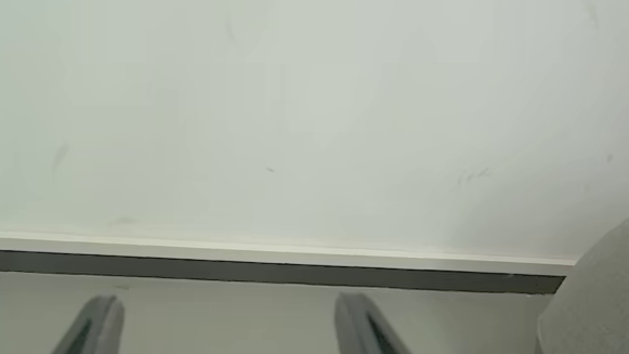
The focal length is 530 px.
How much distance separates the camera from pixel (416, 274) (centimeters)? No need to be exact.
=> Approximately 90 centimeters
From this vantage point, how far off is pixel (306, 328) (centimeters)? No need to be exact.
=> Approximately 77 centimeters
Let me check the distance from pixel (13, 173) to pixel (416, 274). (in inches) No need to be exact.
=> Approximately 25 inches
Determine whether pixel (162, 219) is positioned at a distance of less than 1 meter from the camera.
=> Yep
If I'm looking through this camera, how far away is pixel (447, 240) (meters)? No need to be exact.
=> Approximately 0.88 meters
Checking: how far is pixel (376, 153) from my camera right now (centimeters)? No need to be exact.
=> Approximately 77 centimeters
